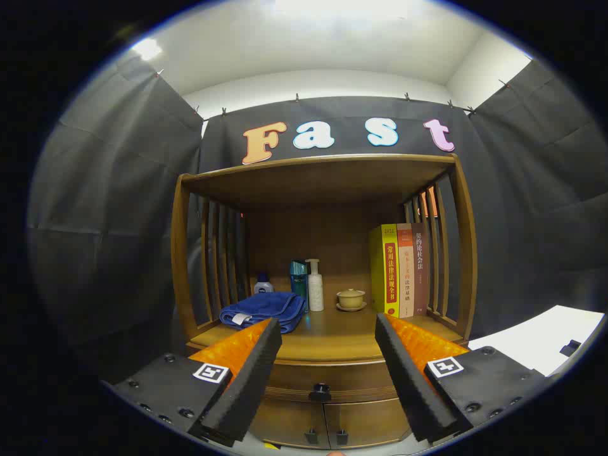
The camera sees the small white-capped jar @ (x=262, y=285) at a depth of 66 cm.
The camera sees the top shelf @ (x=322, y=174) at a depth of 44 cm.
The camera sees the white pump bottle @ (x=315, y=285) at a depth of 63 cm.
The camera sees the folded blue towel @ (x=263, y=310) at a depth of 46 cm.
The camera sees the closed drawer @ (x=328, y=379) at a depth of 27 cm.
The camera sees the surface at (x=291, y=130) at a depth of 91 cm.
